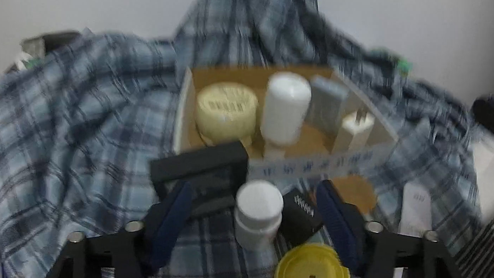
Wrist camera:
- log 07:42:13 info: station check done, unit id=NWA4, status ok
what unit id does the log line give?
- NWA4
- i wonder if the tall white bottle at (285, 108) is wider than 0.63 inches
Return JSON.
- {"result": true}
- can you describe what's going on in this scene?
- a dark gripper is reaching over a rumpled plaid cloth with a bunch of small household items on it. an open box at the back holds a few containers and a plug-like white item, and more things lie loose in front of it. there's a plain pale wall behind everything.
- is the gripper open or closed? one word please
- open
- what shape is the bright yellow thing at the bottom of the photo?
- round, like a disc
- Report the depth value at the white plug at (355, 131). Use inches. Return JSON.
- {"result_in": 8.2}
